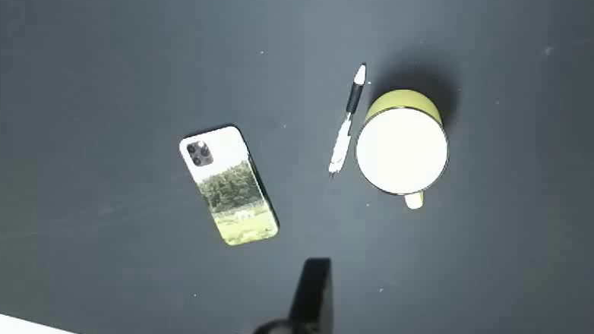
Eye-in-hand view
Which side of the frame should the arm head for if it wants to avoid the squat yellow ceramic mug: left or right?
left
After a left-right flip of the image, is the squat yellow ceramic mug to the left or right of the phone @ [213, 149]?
left
